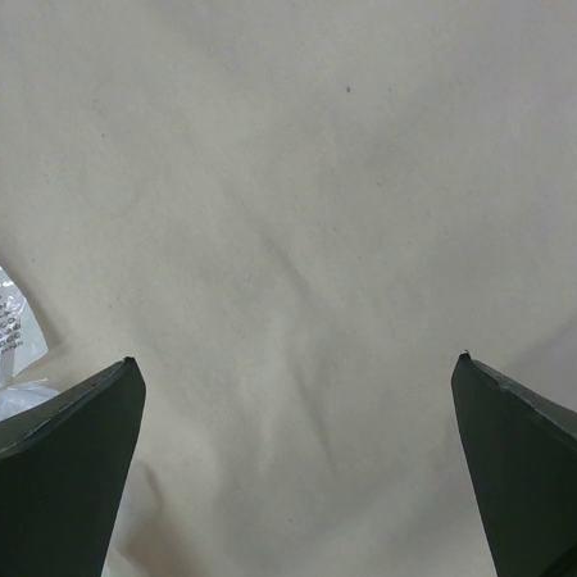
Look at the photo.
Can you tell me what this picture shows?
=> Two dark gripper fingers reach in over a mostly empty, pale, slightly creased surface, with some shiny printed plastic at the left edge.
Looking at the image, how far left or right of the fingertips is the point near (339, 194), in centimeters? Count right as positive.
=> 1.7
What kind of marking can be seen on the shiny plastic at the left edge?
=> Small dark printed text
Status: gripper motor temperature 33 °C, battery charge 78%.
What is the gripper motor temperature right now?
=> The gripper motor temperature is 33 °C.
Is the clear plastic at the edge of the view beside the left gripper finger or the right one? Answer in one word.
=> Left
